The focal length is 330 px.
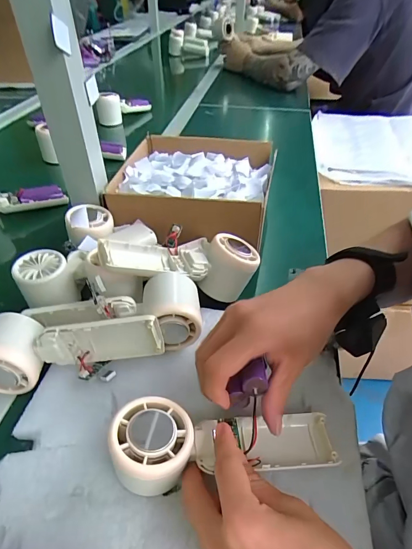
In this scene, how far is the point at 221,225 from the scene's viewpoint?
0.446 m

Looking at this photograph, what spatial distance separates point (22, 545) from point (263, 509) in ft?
0.545

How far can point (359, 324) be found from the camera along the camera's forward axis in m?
0.305

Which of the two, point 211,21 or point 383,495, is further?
point 211,21

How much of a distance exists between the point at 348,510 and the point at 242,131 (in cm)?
104.8

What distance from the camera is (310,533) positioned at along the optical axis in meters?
0.141

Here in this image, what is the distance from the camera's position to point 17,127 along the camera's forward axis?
91.6cm

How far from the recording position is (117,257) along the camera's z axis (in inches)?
13.52

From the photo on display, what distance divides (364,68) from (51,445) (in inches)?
51.27

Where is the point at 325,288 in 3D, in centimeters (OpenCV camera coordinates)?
(9.2, 1.6, 26.6)

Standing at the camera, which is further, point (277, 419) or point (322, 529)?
point (277, 419)

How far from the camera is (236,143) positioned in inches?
23.27

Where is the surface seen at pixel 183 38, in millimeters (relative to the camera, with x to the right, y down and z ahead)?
(-99, -903, 1706)

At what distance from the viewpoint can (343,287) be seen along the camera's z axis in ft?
0.886

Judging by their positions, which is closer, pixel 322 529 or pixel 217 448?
pixel 322 529

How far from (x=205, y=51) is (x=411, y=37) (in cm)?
81.9

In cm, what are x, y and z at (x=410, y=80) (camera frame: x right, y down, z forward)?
(60.1, -52.7, 120.3)

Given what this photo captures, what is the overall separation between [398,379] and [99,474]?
0.287 m

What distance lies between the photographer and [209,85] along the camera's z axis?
125.2 centimetres

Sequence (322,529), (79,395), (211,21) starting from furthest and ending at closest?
(211,21)
(79,395)
(322,529)

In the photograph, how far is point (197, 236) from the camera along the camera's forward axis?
0.454 meters

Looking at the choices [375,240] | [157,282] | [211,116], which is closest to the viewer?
[157,282]

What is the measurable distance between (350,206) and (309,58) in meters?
0.515
